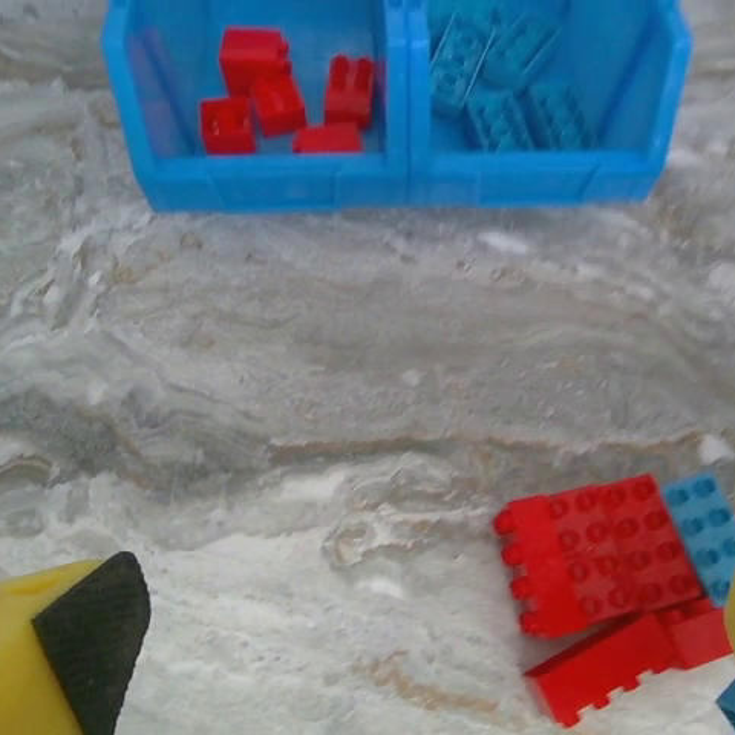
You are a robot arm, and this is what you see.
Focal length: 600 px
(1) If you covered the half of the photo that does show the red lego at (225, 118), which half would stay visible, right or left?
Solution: right
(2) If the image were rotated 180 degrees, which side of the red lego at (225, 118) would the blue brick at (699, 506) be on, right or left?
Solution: left
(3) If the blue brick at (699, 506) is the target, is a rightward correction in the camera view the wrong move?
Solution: no
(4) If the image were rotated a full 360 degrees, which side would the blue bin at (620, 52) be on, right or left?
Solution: right
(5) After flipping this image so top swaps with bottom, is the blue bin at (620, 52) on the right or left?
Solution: right
